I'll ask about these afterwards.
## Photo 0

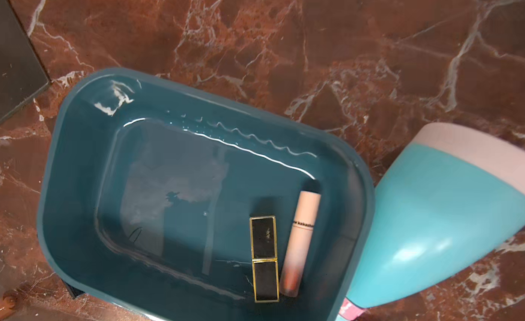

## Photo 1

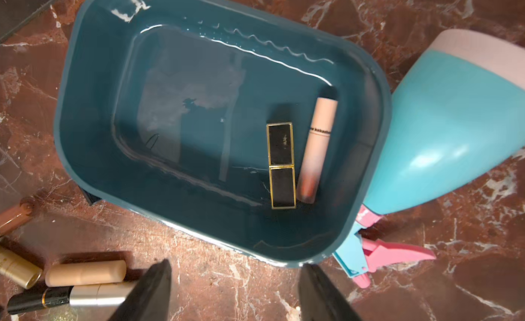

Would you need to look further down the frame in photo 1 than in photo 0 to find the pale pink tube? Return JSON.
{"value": "no"}
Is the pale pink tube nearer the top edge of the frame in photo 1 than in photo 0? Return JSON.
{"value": "yes"}
